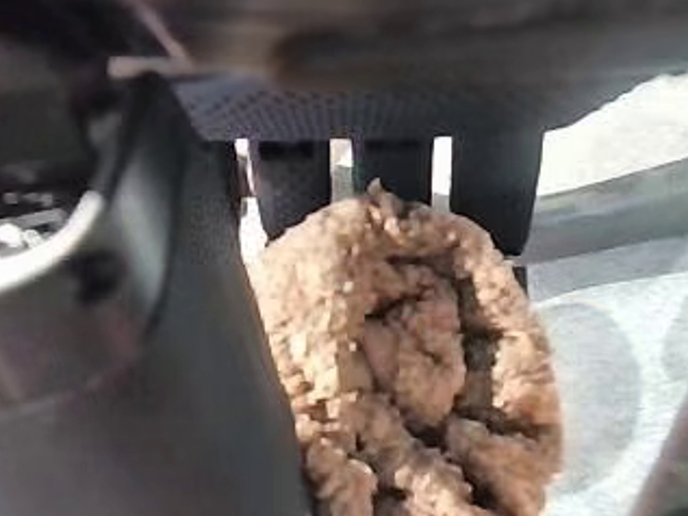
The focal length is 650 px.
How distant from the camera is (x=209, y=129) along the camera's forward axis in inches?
3.20

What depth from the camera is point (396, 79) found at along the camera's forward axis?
0.195ft

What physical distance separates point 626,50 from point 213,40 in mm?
34

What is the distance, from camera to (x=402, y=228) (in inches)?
3.60

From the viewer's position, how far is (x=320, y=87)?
0.061 meters

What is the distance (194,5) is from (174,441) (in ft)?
0.118

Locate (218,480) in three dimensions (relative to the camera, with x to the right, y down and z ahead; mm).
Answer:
(-12, 22, 61)

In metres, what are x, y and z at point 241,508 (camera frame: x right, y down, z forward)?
(-0.010, 0.026, 0.064)

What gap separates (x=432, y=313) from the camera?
0.088 m

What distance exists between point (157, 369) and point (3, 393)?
1.2 centimetres

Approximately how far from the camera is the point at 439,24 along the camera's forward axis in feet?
0.173

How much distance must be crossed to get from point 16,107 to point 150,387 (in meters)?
0.024

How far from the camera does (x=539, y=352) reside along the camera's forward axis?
9.1 cm

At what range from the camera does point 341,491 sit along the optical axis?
0.074 meters

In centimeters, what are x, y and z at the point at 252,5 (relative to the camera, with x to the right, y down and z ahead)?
(-0.7, -1.9, 5.1)

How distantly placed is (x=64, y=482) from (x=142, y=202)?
2.6cm

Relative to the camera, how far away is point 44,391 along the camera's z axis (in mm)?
50
